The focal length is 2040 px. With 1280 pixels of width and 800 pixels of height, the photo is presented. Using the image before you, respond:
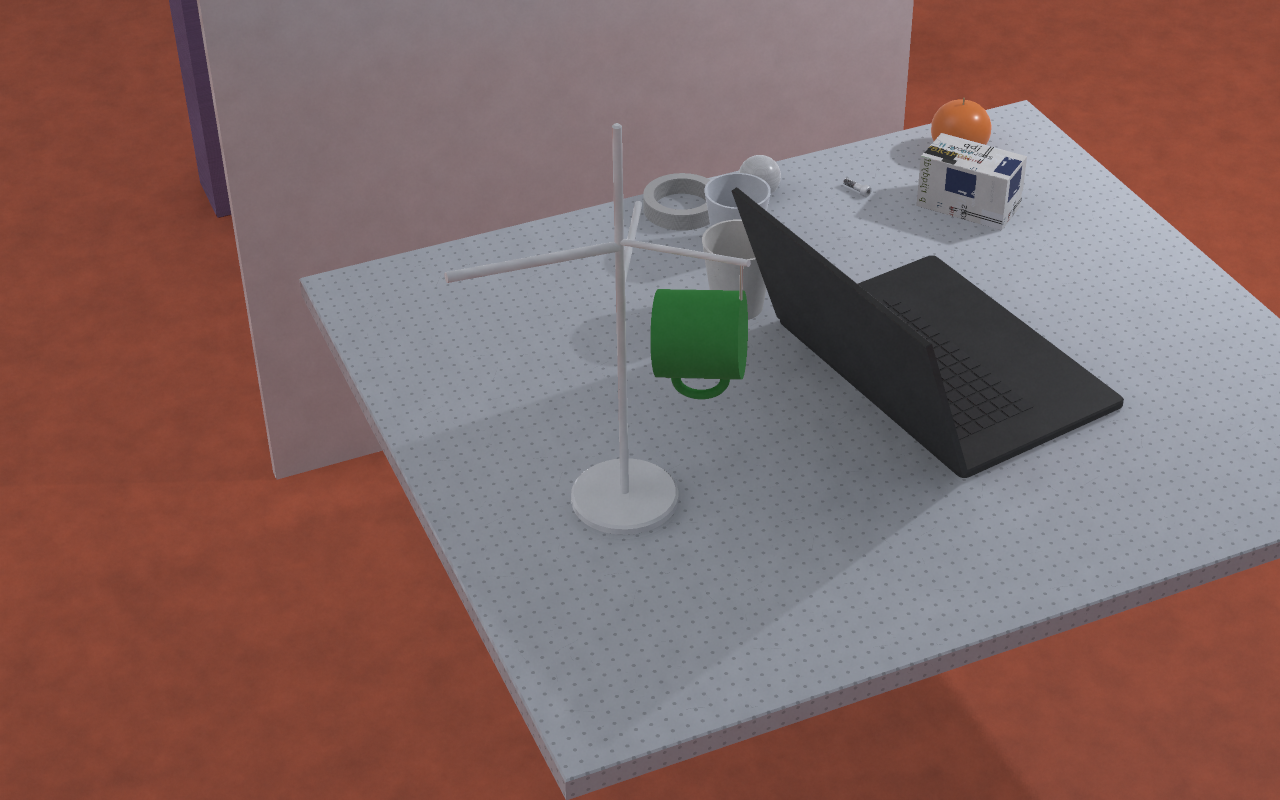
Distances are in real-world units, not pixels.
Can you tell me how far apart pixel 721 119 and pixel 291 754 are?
45.93 inches

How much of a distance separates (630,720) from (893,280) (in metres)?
0.798

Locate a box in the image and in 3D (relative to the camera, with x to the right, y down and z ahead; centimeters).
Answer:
(971, 181), at (43.0, -28.4, 265.3)

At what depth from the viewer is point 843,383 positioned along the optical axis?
2.422 meters

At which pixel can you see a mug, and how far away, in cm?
(699, 338), 197.1 cm

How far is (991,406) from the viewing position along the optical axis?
7.757ft

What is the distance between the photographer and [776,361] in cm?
245.7

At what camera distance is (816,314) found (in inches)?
93.27

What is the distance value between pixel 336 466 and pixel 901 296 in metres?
1.106

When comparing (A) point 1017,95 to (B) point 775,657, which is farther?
(A) point 1017,95

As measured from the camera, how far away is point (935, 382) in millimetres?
2158

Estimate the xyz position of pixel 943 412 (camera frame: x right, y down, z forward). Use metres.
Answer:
(0.326, 0.013, 2.196)

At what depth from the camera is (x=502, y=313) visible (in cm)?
254.1

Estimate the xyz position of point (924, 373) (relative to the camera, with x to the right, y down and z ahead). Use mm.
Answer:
(302, -28, 2171)

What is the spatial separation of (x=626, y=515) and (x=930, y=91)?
85.24 inches

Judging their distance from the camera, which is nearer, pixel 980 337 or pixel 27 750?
pixel 980 337

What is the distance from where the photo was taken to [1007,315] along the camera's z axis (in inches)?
98.62

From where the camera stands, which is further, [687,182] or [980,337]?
[687,182]

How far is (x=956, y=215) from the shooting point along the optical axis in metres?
2.695
